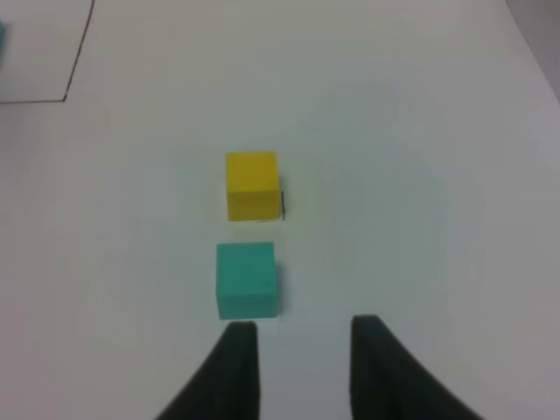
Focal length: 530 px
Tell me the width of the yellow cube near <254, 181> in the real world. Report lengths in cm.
About 4.0 centimetres, judging by the image.
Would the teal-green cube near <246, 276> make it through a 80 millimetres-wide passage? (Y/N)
Y
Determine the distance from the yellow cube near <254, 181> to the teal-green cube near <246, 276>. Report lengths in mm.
They're about 82 millimetres apart.
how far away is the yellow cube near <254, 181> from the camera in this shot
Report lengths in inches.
It's 16.0 inches away.
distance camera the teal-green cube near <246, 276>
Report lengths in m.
Looks like 0.358 metres.
